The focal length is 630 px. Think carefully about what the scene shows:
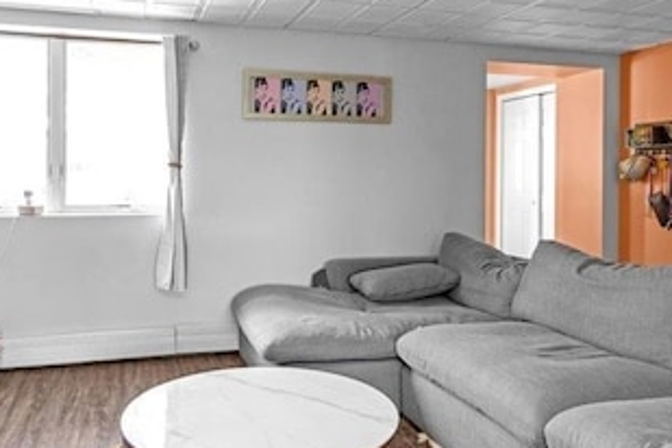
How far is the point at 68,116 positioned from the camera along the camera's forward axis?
14.0ft

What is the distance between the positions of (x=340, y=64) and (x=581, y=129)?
2527mm

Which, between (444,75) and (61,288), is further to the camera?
(444,75)

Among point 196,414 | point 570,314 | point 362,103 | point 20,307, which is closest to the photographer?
point 196,414

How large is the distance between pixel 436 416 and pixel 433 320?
79 cm

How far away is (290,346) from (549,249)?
64.6 inches

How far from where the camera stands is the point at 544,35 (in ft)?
16.4

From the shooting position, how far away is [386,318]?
12.0ft

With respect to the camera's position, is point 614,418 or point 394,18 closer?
point 614,418

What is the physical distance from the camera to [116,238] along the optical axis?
14.3ft

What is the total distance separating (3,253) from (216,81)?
1.87 meters

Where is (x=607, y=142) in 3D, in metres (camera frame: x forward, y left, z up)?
(5.72, -2.40, 0.74)

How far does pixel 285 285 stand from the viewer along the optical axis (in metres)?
4.60

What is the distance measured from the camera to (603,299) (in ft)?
10.4

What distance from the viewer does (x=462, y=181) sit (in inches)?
207

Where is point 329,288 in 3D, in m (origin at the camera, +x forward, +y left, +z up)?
(4.67, 0.06, -0.46)

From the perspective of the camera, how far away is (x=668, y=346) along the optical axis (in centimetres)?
280

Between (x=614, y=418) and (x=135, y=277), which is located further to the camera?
(x=135, y=277)

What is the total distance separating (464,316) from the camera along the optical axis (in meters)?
3.90

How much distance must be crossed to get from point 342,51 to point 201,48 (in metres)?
1.10

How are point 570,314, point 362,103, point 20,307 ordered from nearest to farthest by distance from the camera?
point 570,314
point 20,307
point 362,103

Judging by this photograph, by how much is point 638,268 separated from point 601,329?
36 centimetres

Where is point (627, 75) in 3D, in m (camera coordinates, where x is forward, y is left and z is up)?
(5.70, -2.58, 1.34)
